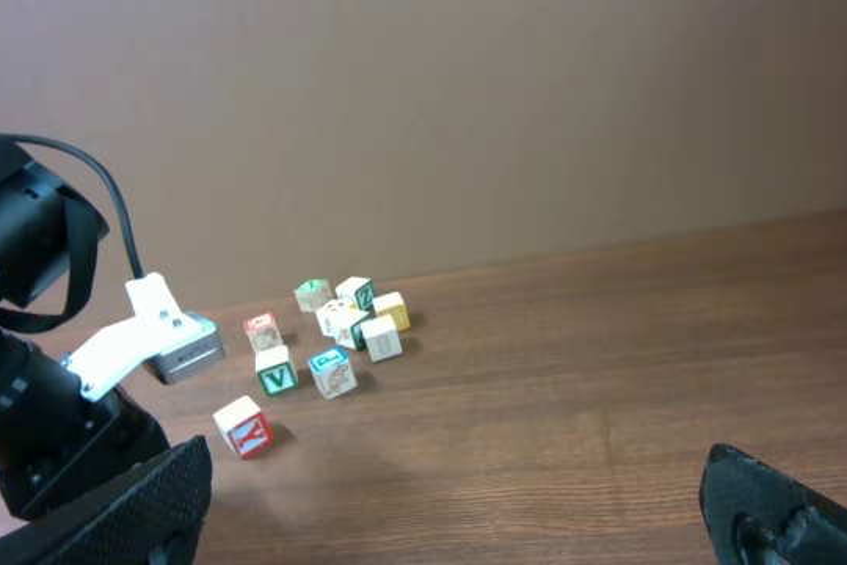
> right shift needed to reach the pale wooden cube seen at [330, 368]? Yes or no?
no
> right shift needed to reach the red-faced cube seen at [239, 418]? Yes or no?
no
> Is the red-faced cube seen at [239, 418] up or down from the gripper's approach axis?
down
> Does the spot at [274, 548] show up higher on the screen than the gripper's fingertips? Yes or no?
no
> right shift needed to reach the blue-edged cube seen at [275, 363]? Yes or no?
no
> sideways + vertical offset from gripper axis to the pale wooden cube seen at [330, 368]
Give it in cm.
left 10.8 centimetres, then down 17.4 centimetres
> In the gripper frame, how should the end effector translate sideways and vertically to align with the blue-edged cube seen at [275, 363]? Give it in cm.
left 16.3 centimetres, then down 18.3 centimetres
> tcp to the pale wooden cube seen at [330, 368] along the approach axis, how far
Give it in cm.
28.8 centimetres
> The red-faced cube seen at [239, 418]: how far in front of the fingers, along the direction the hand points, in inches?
9.2 inches
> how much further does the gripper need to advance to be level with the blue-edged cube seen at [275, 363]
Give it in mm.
308 millimetres
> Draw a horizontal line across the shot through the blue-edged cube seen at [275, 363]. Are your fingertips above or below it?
below
